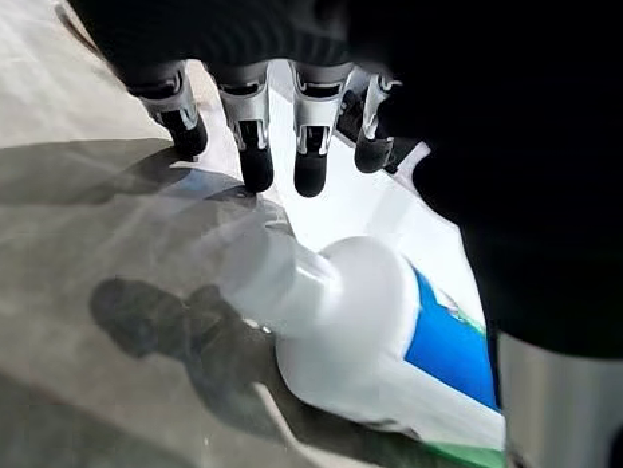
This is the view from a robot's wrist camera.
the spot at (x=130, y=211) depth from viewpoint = 13.4cm
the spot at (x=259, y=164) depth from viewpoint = 17.2cm
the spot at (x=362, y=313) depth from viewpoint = 11.7cm
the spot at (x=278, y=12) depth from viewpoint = 7.0cm
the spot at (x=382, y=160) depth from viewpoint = 17.3cm
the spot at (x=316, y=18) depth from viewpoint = 6.7cm
